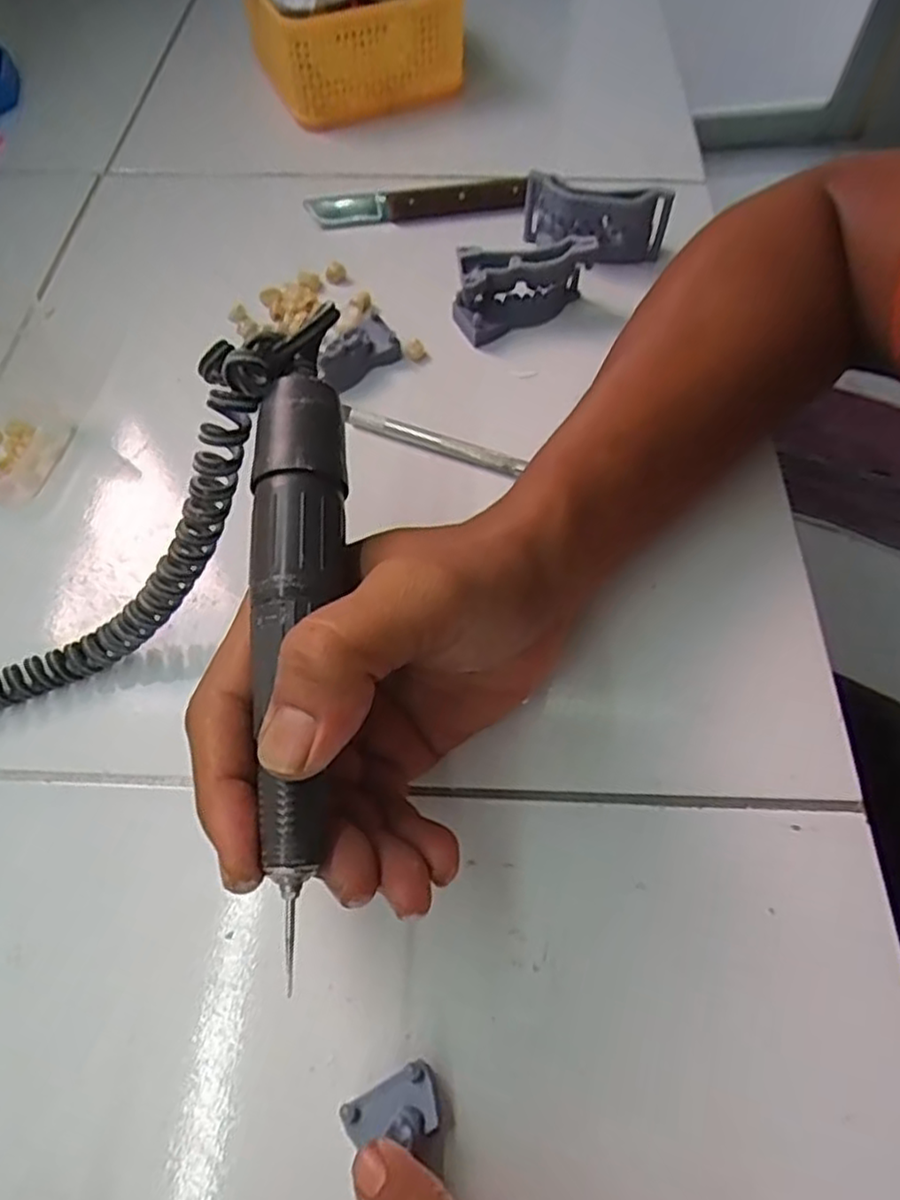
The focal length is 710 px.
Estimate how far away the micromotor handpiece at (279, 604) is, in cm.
20.6
